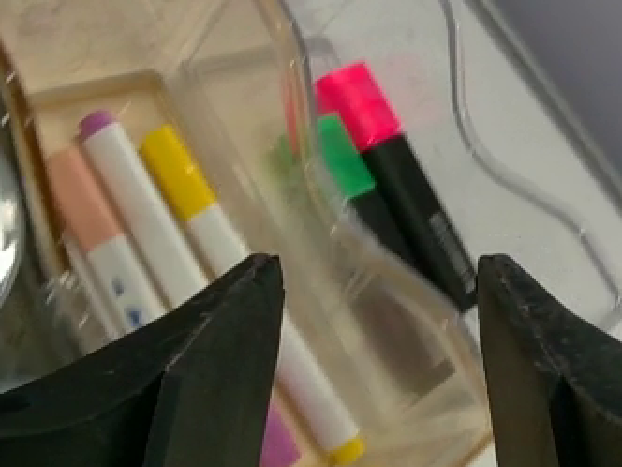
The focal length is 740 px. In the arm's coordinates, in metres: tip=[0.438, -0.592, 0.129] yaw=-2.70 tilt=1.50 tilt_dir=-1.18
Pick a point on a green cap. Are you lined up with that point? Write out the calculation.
Green cap: at (353, 171)
Spot straight below the gripper: (190, 397)
Error right in the image ≈ 0.039 m
Error up in the image ≈ 0.085 m
Image right, in the arm's axes = (cos(yaw), sin(yaw)) = (cos(-2.70), sin(-2.70)) = (-0.904, -0.427)
Image up, in the arm's axes = (-sin(yaw), cos(yaw)) = (0.427, -0.904)
Move = error right × image right + error up × image up = 0.039 × (-0.904, -0.427) + 0.085 × (0.427, -0.904) = (0.001, -0.093) m
New position = tip + move = (0.438, -0.592) + (0.001, -0.093) = (0.439, -0.685) m
Length of the move = √(0.001² + (-0.093)²) = 0.093 m
Lined up (within 0.02 m)? 0.093 ≥ 0.02, so no
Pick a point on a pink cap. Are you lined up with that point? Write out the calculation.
Pink cap: at (349, 92)
Spot straight below the gripper: (190, 397)
Error right in the image ≈ 0.035 m
Error up in the image ≈ 0.121 m
Image right, in the arm's axes = (cos(yaw), sin(yaw)) = (cos(-2.70), sin(-2.70)) = (-0.904, -0.427)
Image up, in the arm's axes = (-sin(yaw), cos(yaw)) = (0.427, -0.904)
Move = error right × image right + error up × image up = 0.035 × (-0.904, -0.427) + 0.121 × (0.427, -0.904) = (0.020, -0.124) m
New position = tip + move = (0.438, -0.592) + (0.020, -0.124) = (0.458, -0.716) m
Length of the move = √(0.020² + (-0.124)²) = 0.126 m
Lined up (within 0.02 m)? 0.126 ≥ 0.02, so no
